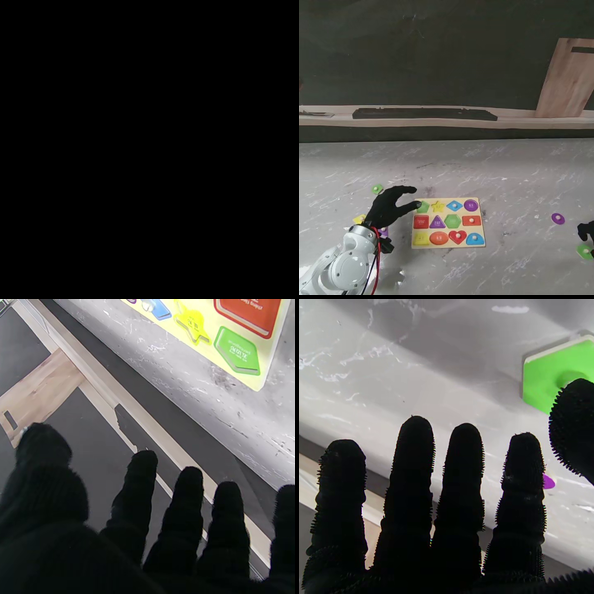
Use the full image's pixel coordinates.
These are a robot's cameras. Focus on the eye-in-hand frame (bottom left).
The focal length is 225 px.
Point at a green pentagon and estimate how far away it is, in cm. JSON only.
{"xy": [237, 350], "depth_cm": 18.1}
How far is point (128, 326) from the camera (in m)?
0.322
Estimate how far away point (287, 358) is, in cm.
15.1
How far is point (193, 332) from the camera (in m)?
0.208
